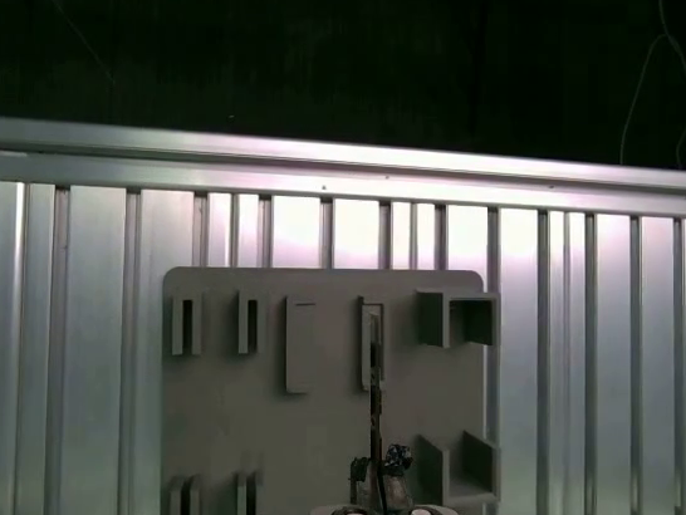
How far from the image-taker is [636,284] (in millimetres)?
371

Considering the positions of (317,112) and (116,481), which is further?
(317,112)

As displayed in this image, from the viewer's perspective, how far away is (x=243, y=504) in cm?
28.0

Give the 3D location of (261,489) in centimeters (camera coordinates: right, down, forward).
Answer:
(-4.9, 14.0, 29.5)

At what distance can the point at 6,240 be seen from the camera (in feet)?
0.929

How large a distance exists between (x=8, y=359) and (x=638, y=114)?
1.496 metres

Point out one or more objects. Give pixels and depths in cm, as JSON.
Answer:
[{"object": "slatted table", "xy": [598, 378], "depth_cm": 35.9}]

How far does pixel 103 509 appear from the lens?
287 mm

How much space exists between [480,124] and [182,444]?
1116 millimetres

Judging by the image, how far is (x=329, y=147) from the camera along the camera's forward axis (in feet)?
1.073

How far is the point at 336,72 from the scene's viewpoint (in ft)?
3.820

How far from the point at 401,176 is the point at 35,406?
0.263m

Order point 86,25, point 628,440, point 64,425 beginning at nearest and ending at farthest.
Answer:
point 64,425 → point 628,440 → point 86,25

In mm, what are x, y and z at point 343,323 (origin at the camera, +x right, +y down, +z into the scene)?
(0, 42, 316)

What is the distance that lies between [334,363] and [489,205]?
155 mm

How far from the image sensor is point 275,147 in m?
0.319

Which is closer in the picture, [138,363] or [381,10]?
[138,363]

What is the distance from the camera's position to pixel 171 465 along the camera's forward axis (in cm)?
29.1
